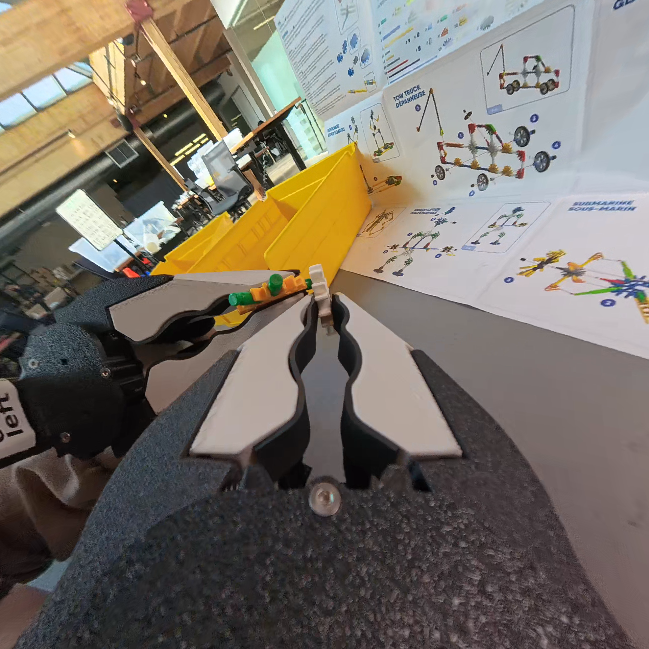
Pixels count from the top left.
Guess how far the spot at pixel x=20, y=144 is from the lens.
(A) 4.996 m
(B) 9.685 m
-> A
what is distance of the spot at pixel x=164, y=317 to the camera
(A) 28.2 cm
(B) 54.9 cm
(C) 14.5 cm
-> C
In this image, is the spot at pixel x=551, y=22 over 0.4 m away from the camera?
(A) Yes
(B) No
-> B
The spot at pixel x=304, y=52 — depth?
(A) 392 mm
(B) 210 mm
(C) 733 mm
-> A
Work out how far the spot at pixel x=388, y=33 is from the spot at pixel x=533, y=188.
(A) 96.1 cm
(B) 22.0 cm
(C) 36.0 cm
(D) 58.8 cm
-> B
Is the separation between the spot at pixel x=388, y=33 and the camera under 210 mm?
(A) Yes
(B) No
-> B
